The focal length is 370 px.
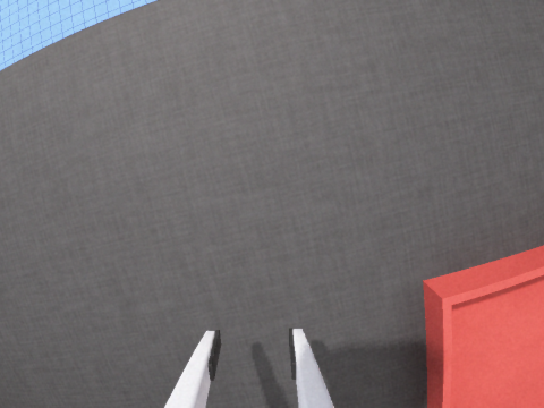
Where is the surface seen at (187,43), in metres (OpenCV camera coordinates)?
(-0.049, -0.093, 0.200)

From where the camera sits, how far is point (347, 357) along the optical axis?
8.91 inches

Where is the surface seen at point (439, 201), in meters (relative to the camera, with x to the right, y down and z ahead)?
(0.101, -0.002, 0.211)

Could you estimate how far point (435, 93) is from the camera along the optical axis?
0.663 ft

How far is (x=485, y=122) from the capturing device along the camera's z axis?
20.4cm

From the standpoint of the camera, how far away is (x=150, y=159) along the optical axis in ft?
0.688

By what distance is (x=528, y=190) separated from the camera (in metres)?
0.210

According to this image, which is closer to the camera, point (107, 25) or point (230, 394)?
point (107, 25)

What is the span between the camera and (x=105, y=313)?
22.4 cm

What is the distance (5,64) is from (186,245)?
1.098m

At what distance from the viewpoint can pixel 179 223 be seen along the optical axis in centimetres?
21.5

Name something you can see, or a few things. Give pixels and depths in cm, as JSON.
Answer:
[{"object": "tray", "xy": [535, 326], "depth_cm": 22.1}]

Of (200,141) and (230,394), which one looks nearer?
(200,141)

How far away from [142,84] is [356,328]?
19.8 cm

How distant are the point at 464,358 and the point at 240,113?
0.727 ft

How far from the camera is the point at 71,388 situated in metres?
0.234
